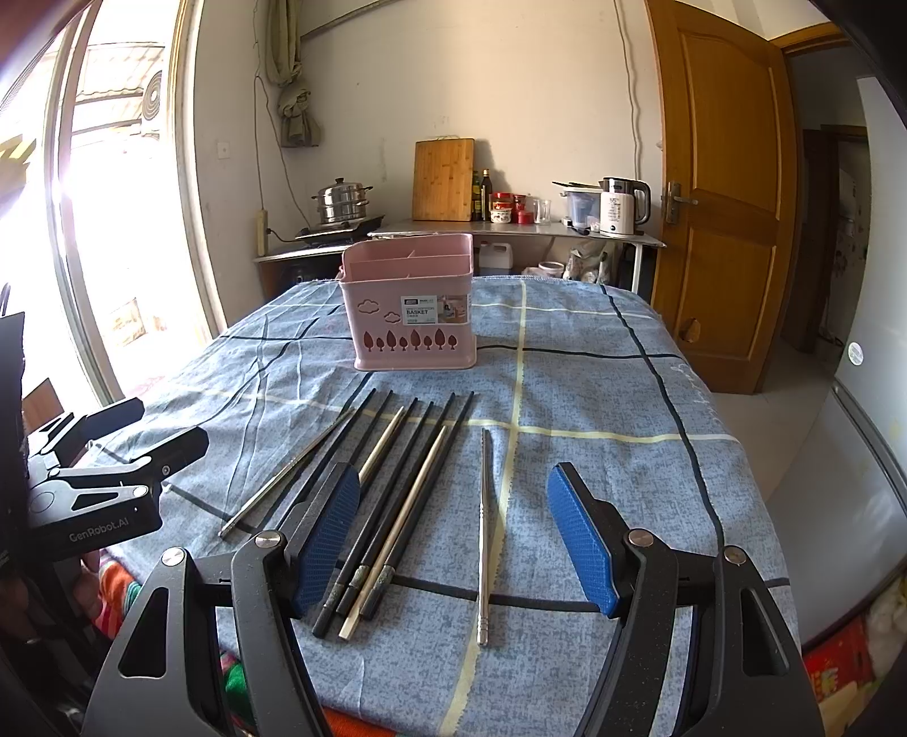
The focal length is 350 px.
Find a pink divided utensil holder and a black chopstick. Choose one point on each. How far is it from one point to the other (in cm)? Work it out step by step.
Pink divided utensil holder: pixel (407, 290), depth ≈ 36.1 cm
Black chopstick: pixel (395, 556), depth ≈ 20.2 cm
Difference in the image plane ≈ 20.9 cm
Depth difference = 36.1 − 20.2 = 15.9 cm
Straight-line distance = √(difference in the image plane² + depth difference²) = √(20.9² + 15.9²) = 26.3 cm
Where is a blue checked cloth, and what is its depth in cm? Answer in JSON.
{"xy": [562, 380], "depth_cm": 35.8}
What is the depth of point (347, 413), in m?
0.34
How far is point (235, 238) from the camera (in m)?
1.33
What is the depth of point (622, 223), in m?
1.11
